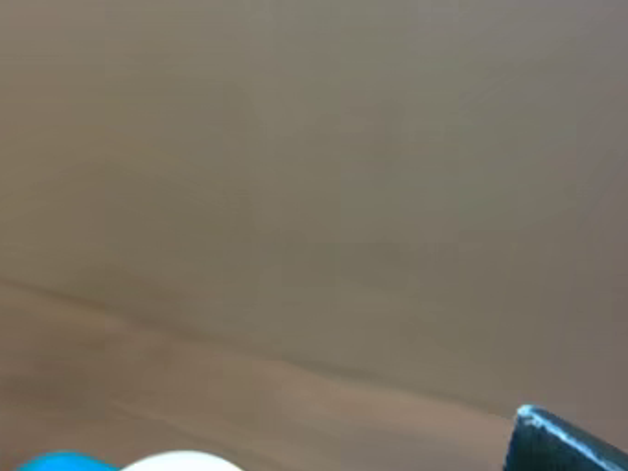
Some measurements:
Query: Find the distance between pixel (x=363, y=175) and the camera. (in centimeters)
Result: 64.0 centimeters
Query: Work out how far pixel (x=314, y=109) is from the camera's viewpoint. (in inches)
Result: 24.6 inches
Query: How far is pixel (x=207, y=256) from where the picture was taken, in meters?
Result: 0.775 meters
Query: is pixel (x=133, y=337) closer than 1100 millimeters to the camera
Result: yep
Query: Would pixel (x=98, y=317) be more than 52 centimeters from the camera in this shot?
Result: yep
